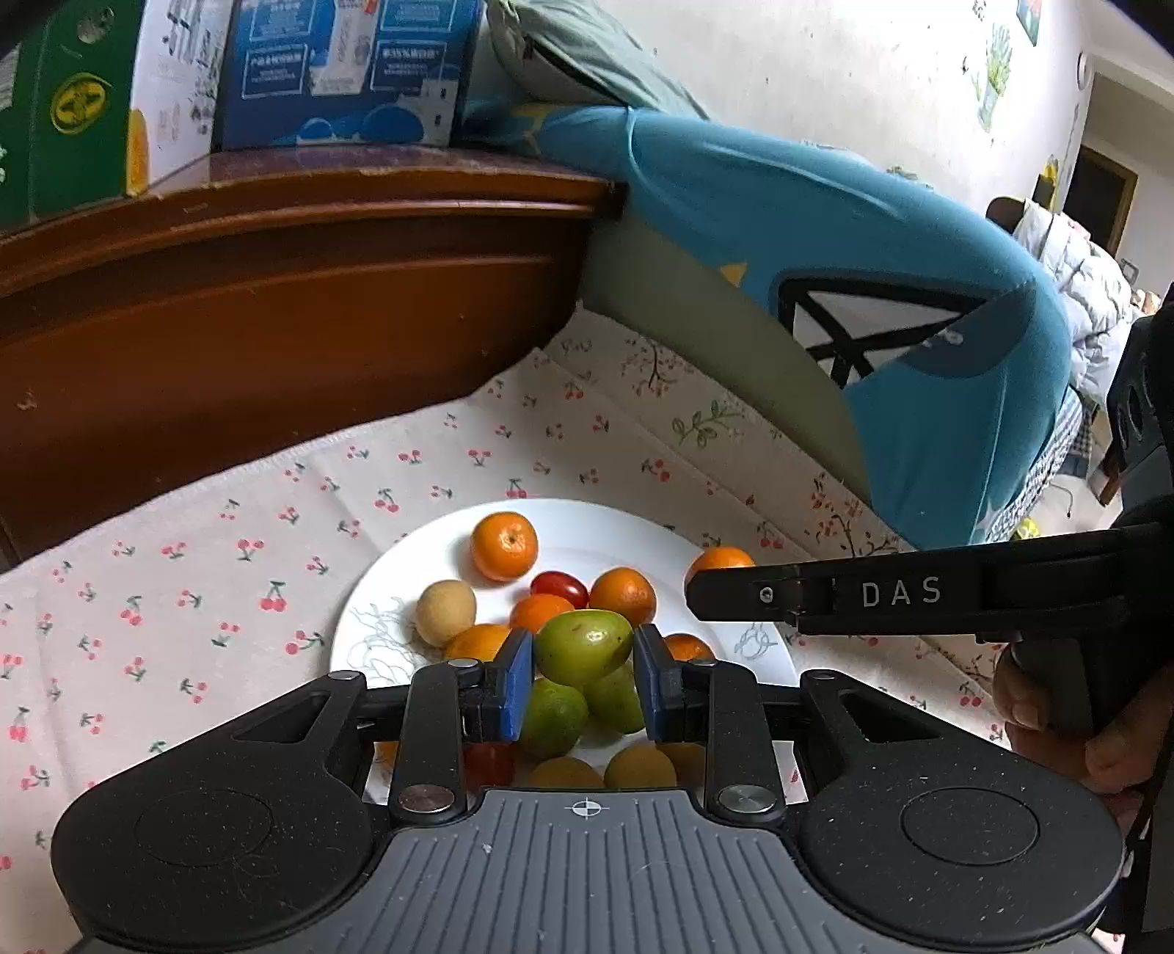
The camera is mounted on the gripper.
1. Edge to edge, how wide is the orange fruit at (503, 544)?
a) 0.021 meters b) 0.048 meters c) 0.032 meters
c
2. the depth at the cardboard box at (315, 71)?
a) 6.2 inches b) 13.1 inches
b
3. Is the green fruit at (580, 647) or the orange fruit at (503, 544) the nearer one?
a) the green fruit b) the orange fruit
a
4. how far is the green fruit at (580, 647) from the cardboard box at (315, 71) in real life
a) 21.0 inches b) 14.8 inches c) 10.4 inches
a
